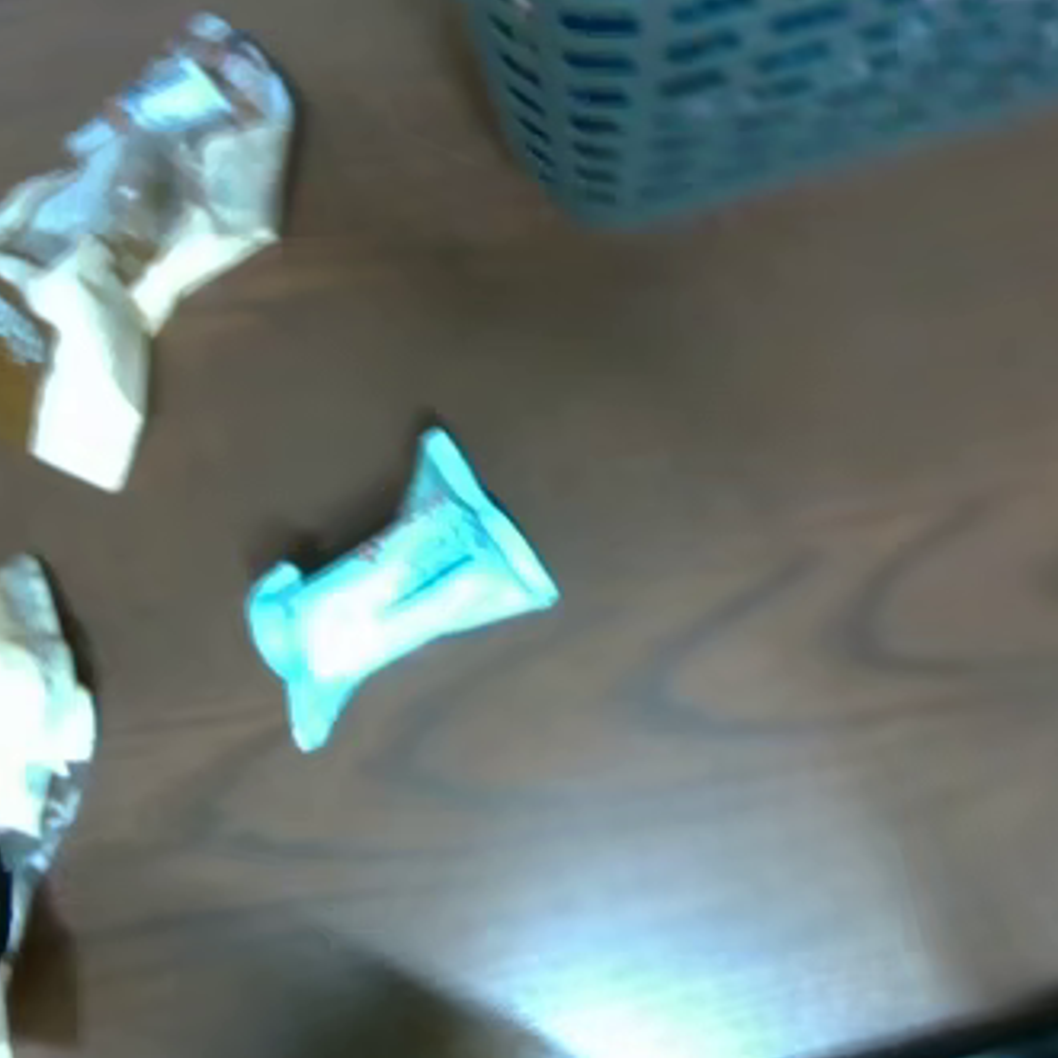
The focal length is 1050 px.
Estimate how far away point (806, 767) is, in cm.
44.1
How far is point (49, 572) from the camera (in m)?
0.475
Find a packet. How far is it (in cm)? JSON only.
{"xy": [447, 572], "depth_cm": 42.4}
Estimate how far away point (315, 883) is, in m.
0.443
